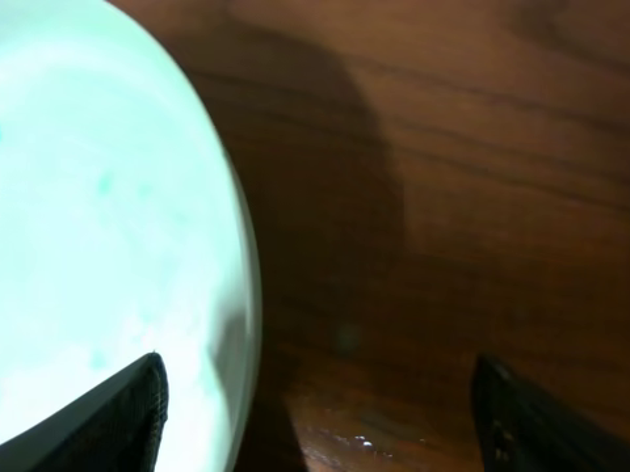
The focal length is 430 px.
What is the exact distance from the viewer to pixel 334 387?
0.440 feet

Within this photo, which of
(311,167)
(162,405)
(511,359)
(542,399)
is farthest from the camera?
(311,167)

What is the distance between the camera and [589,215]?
0.131 meters

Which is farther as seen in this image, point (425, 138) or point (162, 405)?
point (425, 138)

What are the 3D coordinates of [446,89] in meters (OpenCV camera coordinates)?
(0.047, -0.052, 0.152)

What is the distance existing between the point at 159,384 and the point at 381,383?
0.223ft

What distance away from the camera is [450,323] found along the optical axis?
0.132 m

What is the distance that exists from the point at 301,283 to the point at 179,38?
12.3cm

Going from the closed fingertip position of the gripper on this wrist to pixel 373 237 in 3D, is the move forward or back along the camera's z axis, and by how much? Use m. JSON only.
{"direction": "forward", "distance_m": 0.049}

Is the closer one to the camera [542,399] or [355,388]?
[542,399]

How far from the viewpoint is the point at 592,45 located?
145mm

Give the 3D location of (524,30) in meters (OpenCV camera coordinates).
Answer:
(0.075, -0.074, 0.152)

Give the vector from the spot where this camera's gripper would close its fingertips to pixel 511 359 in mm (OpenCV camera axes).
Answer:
(59, 2, 31)

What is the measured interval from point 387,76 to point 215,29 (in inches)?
3.12

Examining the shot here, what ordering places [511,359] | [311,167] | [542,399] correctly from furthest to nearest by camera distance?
[311,167] > [511,359] > [542,399]

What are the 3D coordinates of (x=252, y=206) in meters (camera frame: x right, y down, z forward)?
(-0.023, -0.011, 0.156)

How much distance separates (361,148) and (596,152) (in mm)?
76

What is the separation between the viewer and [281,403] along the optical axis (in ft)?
0.446

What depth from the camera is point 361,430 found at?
12.9cm

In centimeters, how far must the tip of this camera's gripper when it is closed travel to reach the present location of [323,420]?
4.4

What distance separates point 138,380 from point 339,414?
71 millimetres

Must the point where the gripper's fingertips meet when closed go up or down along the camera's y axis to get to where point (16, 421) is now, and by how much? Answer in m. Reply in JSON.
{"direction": "down", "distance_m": 0.031}

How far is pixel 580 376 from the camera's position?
0.121 meters

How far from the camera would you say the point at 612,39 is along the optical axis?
0.144 m

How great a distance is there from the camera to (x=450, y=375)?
0.128m

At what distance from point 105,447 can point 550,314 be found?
12.0 centimetres

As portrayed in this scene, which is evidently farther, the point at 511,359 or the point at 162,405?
the point at 511,359
